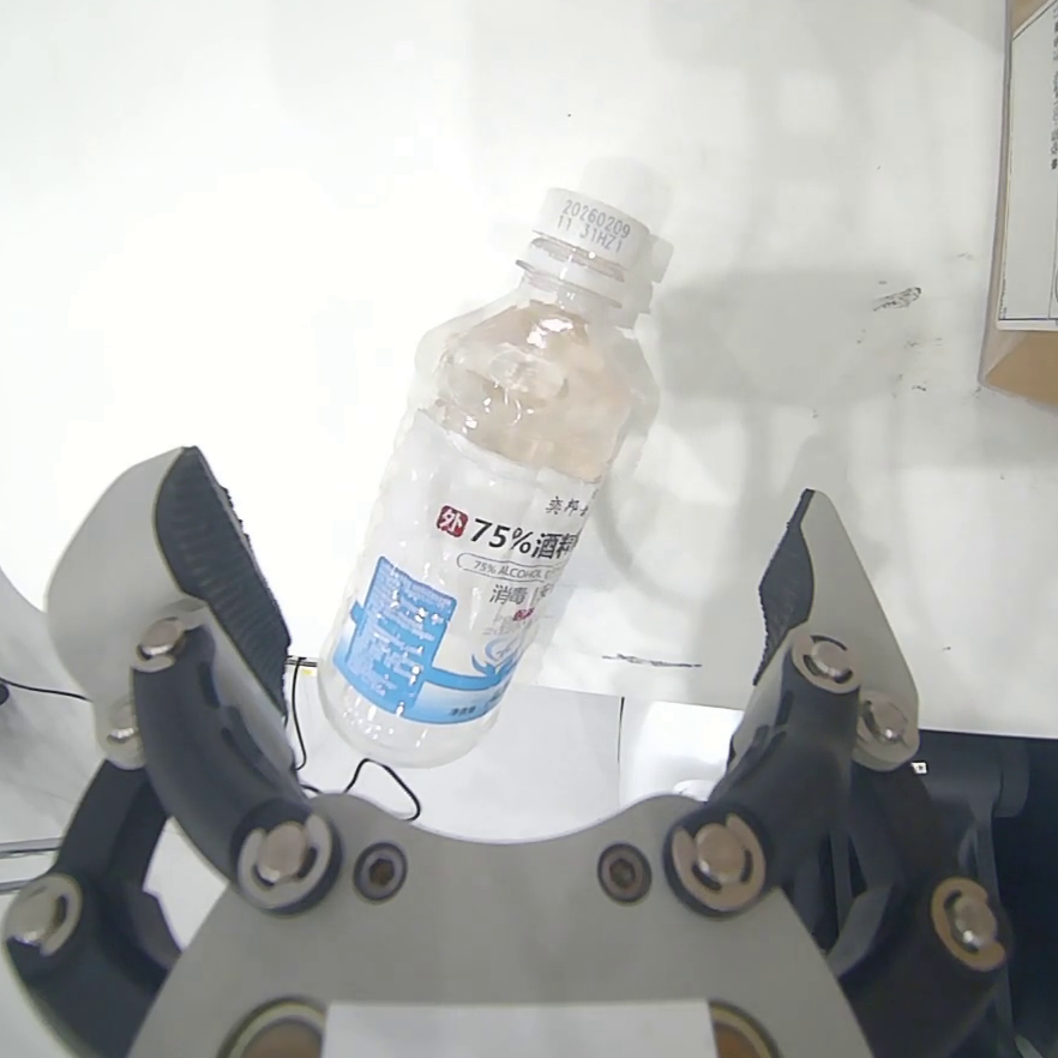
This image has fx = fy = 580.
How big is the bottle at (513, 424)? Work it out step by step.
Actual span ≈ 16.9 cm
Opposite edges: (371, 756), (607, 206)
Span in the image = √((607 − 371)² + (756 − 206)²) = 598 px
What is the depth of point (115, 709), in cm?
7.7
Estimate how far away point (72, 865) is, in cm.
6.6
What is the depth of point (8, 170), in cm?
23.3
